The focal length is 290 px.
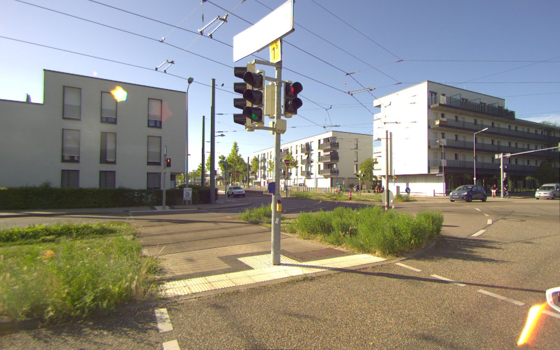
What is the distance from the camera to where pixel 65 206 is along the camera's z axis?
1719 centimetres

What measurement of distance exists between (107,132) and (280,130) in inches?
845

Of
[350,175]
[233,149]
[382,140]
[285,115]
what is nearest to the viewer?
[285,115]

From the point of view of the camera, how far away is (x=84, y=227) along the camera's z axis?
7937 mm

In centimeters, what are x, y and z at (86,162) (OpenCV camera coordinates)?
(-1428, -99, 2093)

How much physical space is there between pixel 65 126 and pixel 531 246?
84.0 feet

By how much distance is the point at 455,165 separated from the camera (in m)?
42.8

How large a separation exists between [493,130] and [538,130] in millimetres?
19849

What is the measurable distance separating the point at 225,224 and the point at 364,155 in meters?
63.6

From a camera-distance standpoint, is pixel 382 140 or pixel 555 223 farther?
pixel 382 140

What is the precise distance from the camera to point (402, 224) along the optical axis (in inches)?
235

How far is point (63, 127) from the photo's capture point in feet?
66.9

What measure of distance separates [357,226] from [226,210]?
32.7ft

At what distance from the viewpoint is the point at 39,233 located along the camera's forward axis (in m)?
7.24

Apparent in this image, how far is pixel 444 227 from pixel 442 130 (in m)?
41.5

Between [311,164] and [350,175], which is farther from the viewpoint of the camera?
[311,164]

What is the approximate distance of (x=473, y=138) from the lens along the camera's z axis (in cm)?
4808

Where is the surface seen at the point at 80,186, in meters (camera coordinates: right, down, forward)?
(-12.29, 0.56, 17.49)

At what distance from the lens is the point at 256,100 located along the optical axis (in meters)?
4.78

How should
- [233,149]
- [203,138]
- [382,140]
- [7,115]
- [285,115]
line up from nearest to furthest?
1. [285,115]
2. [7,115]
3. [203,138]
4. [382,140]
5. [233,149]

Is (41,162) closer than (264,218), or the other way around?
(264,218)

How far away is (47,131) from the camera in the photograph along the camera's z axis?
19.8 meters

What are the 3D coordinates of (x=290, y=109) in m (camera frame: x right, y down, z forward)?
(0.14, -1.17, 5.16)
